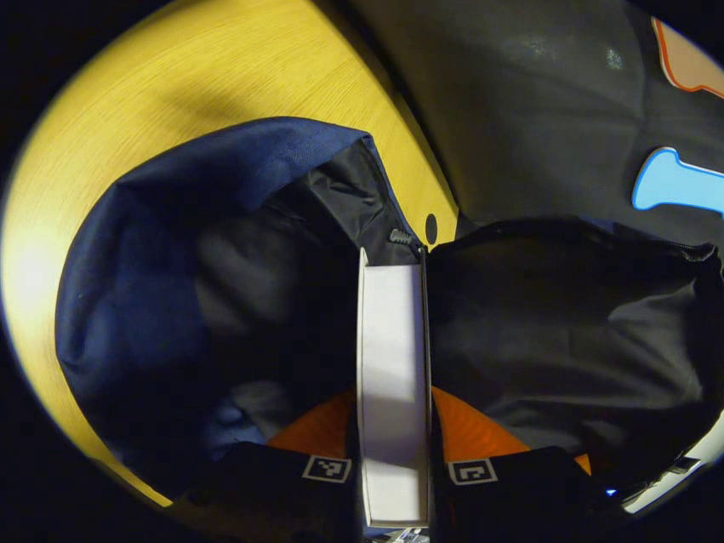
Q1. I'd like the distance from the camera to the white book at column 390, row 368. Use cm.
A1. The depth is 12.3cm.

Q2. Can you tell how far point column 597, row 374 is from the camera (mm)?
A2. 124mm.

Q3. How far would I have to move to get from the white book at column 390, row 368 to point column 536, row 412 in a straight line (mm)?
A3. Close to 121mm.

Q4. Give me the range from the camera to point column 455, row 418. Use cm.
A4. The depth is 10.0cm.

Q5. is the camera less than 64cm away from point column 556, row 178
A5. yes

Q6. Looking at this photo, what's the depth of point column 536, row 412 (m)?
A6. It's about 0.136m away.

